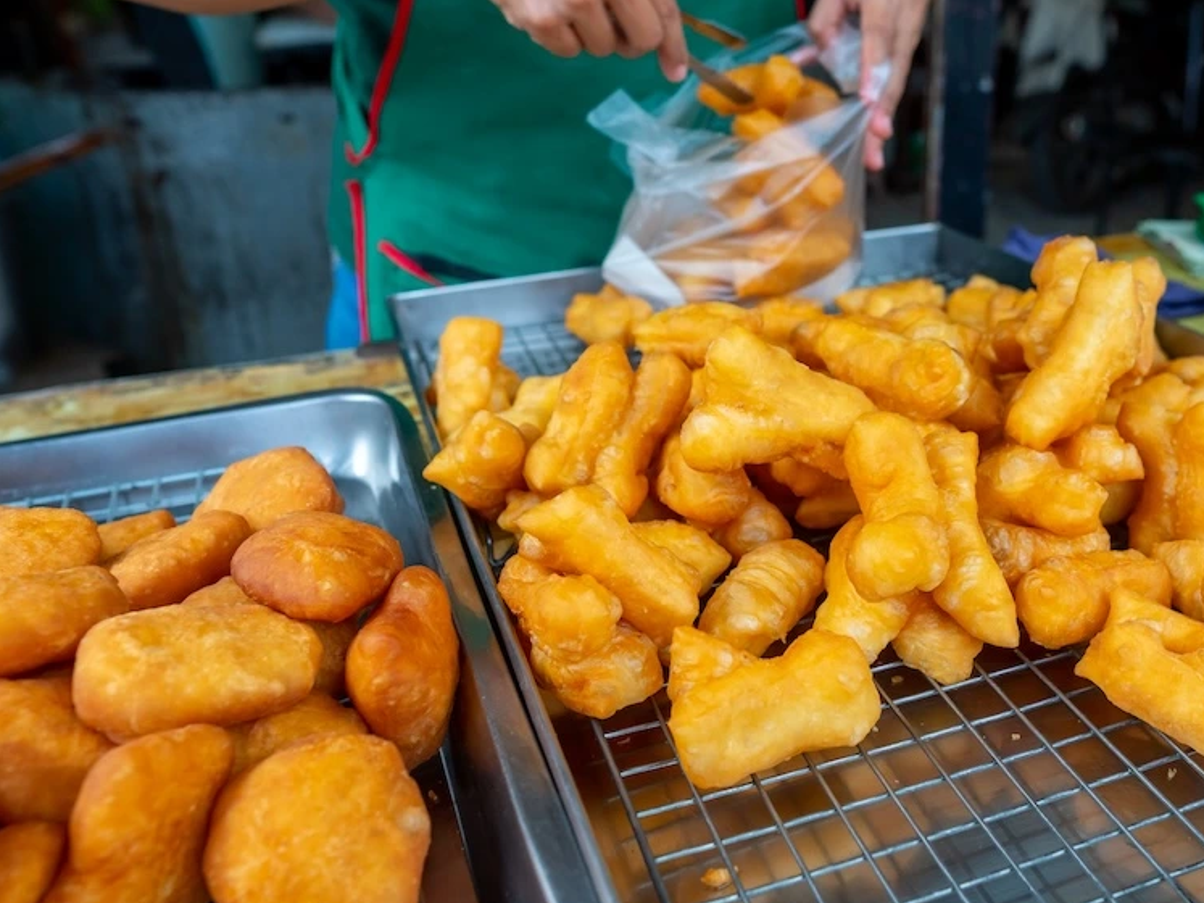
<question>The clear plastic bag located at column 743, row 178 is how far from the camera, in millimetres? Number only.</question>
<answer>838</answer>
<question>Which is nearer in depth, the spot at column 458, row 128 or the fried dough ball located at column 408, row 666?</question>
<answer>fried dough ball located at column 408, row 666</answer>
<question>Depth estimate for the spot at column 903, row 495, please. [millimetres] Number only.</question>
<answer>545</answer>
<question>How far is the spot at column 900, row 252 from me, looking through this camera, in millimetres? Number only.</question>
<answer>984</answer>
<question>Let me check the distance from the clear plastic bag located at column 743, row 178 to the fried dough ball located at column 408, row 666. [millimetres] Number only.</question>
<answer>438</answer>
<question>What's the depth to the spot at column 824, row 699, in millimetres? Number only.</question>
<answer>494</answer>
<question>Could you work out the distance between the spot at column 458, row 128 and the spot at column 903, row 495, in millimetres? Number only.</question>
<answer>543</answer>
